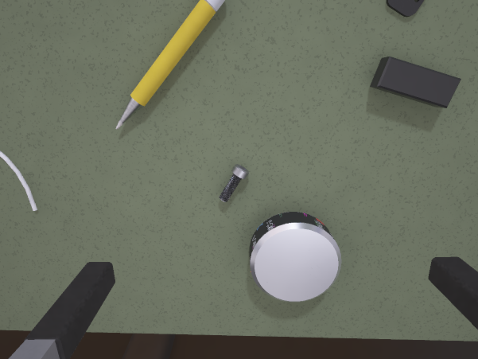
Operator: What translation, sideways and vertical only, points the jaws at the block, in cm? Tell me briefly.
Robot: 13.3 centimeters right and 6.2 centimeters up, roughly.
Operator: Up-down offset from the TCP line to the marker, per the wrist camera, in cm? Tell me briefly.
Robot: 8.2 centimeters up in the tool frame.
Operator: Straight-line distance, gripper fingertips to the bolt, in cm? Tell me briefly.
Robot: Distance is 19.1 centimeters.
Operator: Is the can on the left or right of the gripper as seen in the photo? Tell me briefly.
Robot: From what I can see, right.
Operator: How much does the wrist need to advance for the fingertips to be even with the can, in cm? Tell me briefly.
Robot: About 16.3 centimeters, forward only.
Operator: Give the sideways, vertical and forward/back distances from the fingertips to the point at [301, 148]. Use cm. Tell me briefly.
Robot: Head 5.1 centimeters right, 0.3 centimeters up and 19.9 centimeters forward.
Operator: Should the TCP slide left or right to align with the marker? Tell me briefly.
Robot: Left, judging by the image.
Operator: What is the depth value of the marker, in cm? Tell me briefly.
Robot: It's 26.3 centimeters away.
